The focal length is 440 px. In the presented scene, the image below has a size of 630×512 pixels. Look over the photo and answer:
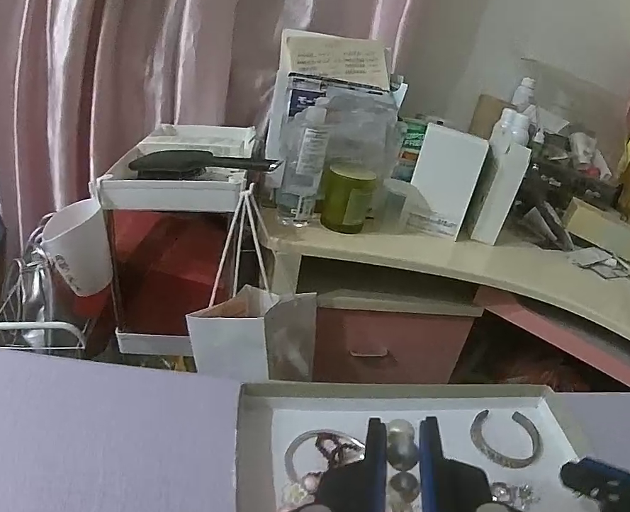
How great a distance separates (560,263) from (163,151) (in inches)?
30.29

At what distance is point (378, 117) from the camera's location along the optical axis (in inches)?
26.65

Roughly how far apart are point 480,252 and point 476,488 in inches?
27.89

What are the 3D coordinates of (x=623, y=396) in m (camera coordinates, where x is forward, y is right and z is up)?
(0.409, 0.368, -0.161)

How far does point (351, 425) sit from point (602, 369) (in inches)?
21.59

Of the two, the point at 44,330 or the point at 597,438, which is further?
the point at 44,330

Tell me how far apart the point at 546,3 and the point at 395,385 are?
1.013 m

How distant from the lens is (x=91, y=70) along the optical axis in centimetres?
76.9

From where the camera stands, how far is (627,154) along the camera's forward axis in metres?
0.962

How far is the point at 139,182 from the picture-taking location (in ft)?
1.781

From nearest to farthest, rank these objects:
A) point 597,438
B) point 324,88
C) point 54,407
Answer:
point 54,407
point 597,438
point 324,88

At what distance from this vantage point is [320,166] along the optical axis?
2.138ft

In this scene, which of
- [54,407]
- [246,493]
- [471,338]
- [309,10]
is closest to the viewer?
[246,493]

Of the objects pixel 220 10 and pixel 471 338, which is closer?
pixel 220 10

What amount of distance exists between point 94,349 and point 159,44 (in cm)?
61.0

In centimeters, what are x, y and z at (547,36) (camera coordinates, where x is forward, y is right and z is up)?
(88.1, 53.6, 58.0)

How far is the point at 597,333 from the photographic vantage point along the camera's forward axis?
0.654 meters

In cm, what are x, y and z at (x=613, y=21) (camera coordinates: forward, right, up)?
(84.8, 73.9, 68.3)

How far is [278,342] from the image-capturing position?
64.1cm

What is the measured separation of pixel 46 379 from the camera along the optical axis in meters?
0.332

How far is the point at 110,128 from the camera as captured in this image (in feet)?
2.779

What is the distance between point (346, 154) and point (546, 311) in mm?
443

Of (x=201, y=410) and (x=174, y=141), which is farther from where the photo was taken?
(x=174, y=141)
